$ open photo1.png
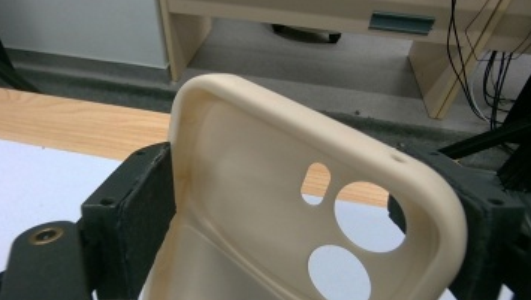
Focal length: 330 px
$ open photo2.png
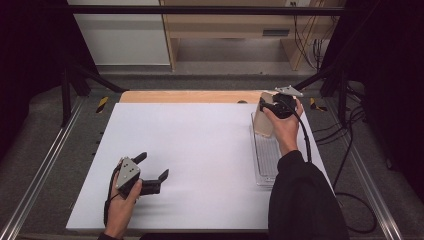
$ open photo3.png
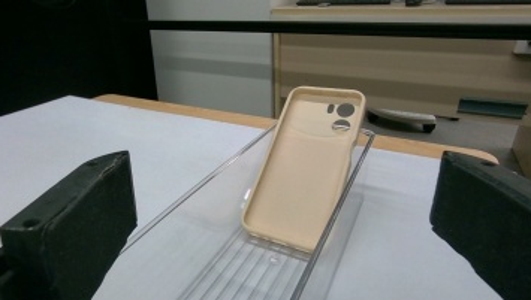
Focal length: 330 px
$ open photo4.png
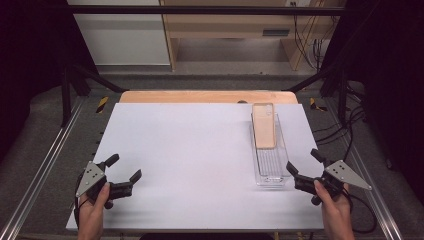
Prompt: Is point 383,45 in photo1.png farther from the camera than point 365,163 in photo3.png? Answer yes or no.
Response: Yes

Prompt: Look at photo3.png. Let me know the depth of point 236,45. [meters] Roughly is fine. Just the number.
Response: 1.6

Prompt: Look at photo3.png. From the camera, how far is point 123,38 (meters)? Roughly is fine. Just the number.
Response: 1.5

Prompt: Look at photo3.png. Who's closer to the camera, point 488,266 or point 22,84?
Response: point 488,266

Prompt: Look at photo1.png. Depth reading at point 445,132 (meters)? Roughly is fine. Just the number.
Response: 1.4

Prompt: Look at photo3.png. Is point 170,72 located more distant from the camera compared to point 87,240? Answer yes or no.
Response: Yes

